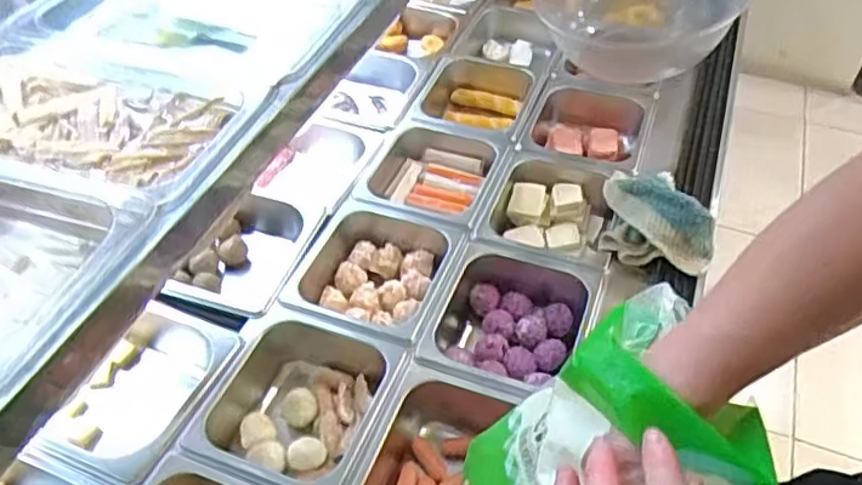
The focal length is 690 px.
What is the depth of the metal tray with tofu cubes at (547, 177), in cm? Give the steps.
Endpoints: (473, 226), (610, 257)
True size ≈ 17.3 cm
Size in the image = sqrt((610 - 473)^2 + (257 - 226)^2) = 140 px
Depth = focal length * true size / size in the image = 690 * 17.3 / 140 = 85.3 cm
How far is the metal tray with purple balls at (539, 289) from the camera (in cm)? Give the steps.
Endpoints: (447, 277), (589, 327)
True size ≈ 16.2 cm
Size in the image = sqrt((589 - 447)^2 + (327 - 277)^2) = 151 px
Depth = focal length * true size / size in the image = 690 * 16.2 / 151 = 74.0 cm
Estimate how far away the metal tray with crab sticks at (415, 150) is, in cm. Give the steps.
Endpoints: (351, 194), (504, 148)
True size ≈ 20.8 cm
Size in the image = sqrt((504 - 351)^2 + (194 - 148)^2) = 160 px
Depth = focal length * true size / size in the image = 690 * 20.8 / 160 = 89.7 cm
